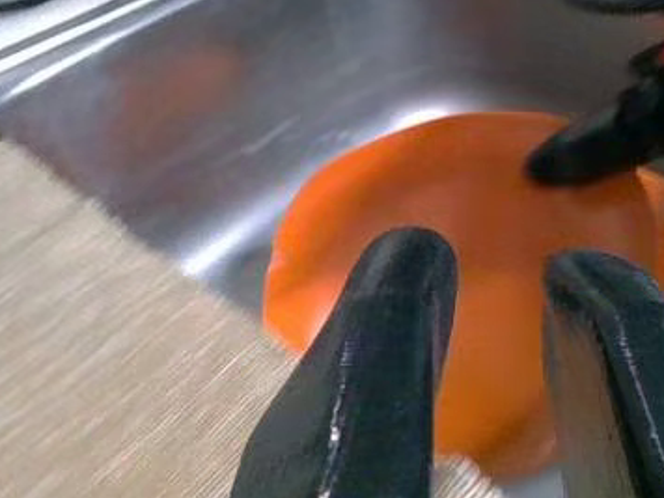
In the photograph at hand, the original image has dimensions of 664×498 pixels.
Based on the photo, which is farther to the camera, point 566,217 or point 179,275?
point 566,217

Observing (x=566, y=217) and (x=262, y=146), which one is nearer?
(x=566, y=217)

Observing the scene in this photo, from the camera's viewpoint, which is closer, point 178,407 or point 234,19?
point 178,407

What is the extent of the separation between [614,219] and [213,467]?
22.2 cm

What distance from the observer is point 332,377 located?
70 millimetres

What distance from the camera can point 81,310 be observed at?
0.807 feet

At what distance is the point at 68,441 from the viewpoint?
0.211 metres

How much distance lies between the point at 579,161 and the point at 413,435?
0.300 meters

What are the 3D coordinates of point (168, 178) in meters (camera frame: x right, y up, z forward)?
(-0.099, 0.044, 0.482)

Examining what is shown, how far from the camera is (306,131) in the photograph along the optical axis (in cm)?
55.5

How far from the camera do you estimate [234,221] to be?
52.8 cm

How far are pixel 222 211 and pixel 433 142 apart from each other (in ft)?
0.549

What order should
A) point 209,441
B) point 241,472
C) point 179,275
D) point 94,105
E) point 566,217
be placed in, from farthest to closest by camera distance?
1. point 94,105
2. point 566,217
3. point 179,275
4. point 209,441
5. point 241,472

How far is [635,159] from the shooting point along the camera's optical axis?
30.8cm

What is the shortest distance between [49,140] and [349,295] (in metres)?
0.366

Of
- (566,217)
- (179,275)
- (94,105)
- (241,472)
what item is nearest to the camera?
(241,472)

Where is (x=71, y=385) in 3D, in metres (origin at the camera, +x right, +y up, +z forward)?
(-0.072, -0.038, 0.225)

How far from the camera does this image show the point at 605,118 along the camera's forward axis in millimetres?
317

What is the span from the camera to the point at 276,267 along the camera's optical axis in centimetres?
45.1

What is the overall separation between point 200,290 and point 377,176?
210 millimetres

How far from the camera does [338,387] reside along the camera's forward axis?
0.223 ft

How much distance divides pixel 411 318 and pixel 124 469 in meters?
0.144

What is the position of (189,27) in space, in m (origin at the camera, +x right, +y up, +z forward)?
(-0.084, 0.132, 0.459)
